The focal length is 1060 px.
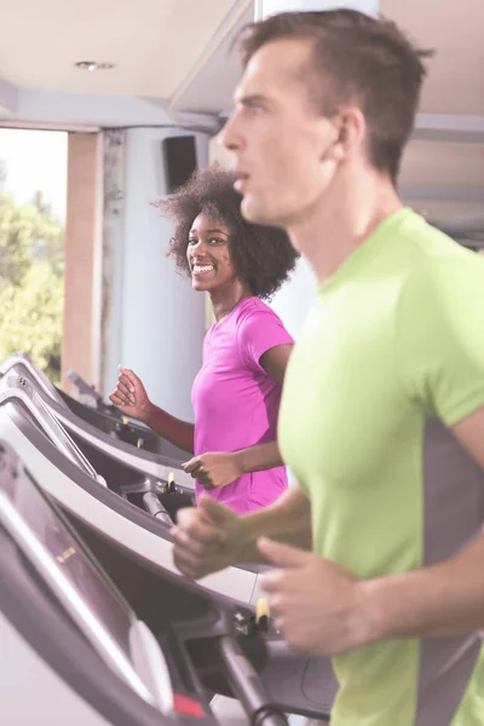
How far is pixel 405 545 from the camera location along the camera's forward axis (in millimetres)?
945

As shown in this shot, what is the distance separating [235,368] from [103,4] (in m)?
2.58

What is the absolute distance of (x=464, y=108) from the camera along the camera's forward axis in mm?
6676

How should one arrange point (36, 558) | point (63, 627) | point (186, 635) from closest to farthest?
point (63, 627)
point (36, 558)
point (186, 635)

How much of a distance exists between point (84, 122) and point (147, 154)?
431 millimetres

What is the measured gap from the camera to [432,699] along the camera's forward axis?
0.97 metres

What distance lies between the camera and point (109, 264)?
6629mm

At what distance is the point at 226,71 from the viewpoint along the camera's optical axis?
5340 mm

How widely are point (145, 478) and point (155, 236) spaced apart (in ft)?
11.6

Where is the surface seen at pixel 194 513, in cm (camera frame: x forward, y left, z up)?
(115, 5, -16)

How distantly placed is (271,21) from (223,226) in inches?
63.5

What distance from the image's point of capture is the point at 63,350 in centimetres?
713

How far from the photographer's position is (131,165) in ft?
21.3

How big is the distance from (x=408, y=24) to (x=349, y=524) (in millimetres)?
4187

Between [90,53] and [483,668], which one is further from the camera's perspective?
[90,53]

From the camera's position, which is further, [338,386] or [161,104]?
[161,104]

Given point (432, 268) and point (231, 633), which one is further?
point (231, 633)

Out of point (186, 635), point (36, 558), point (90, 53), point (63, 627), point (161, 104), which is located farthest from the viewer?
point (161, 104)

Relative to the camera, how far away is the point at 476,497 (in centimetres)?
96

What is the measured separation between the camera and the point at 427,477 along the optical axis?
930 millimetres

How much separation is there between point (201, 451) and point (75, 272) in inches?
190

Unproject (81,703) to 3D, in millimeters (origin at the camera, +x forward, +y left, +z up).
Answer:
(859, 130, -276)

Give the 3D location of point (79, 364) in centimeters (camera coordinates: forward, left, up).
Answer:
(708, 109, -1)
